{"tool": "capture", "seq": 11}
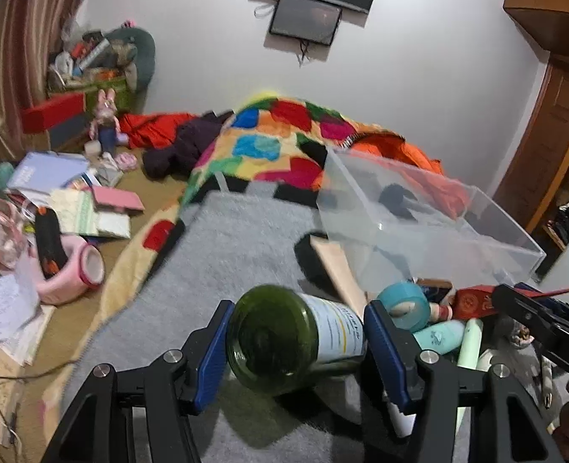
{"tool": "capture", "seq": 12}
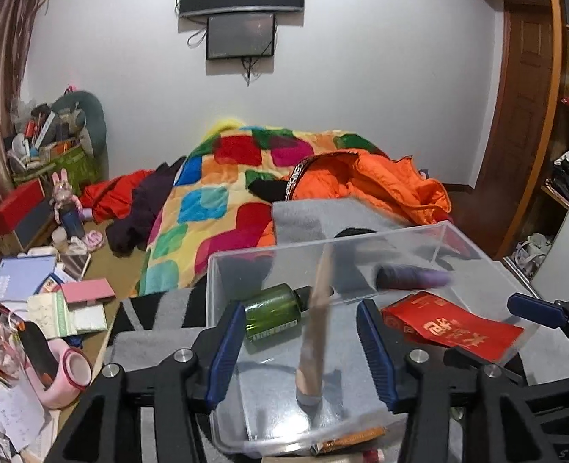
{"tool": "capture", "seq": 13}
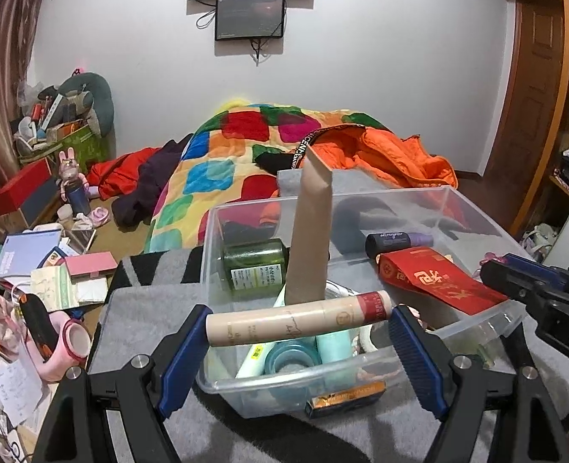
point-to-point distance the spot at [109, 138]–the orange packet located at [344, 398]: 2037 mm
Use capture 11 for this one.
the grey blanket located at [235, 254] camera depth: 210 mm
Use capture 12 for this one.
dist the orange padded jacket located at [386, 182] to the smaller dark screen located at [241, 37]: 1321 mm
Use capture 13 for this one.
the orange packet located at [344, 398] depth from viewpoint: 125 mm
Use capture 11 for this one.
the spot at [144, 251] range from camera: 398 mm
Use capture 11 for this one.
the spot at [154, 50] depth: 1270 mm
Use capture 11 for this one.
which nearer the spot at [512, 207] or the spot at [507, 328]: the spot at [507, 328]
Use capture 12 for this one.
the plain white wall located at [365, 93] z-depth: 1530 mm
